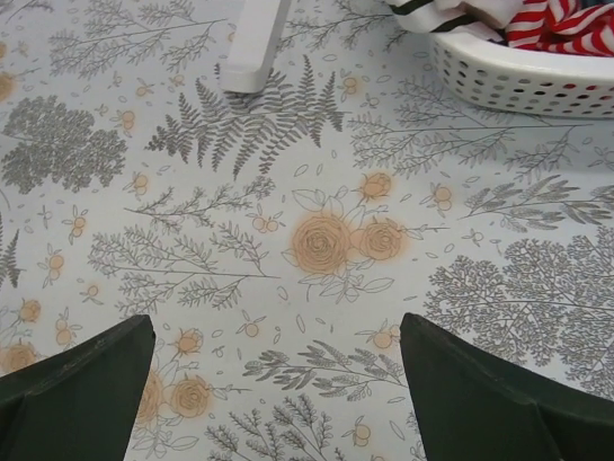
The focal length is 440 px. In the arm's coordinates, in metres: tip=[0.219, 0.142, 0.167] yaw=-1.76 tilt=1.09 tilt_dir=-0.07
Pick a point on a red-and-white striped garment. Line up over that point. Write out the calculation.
Red-and-white striped garment: pixel (551, 24)
Where the gripper would land: (330, 344)
Offset right in the picture ~ 0.132 m
Offset up in the picture ~ 0.167 m
Picture right, in the arm's axes = (cos(yaw), sin(yaw)) = (cos(-1.76), sin(-1.76)) = (-0.188, -0.982)
Picture up, in the arm's axes = (-sin(yaw), cos(yaw)) = (0.982, -0.188)
Move = offset right * picture right + offset up * picture up = 0.132 * (-0.188, -0.982) + 0.167 * (0.982, -0.188) = (0.139, -0.161) m
Target = tip + move = (0.219, 0.142) + (0.139, -0.161) = (0.358, -0.019) m
Distance to move = sqrt(0.139**2 + (-0.161)**2) = 0.213 m
Lined up to begin with (within 0.02 m)? 0.213 >= 0.02, so no
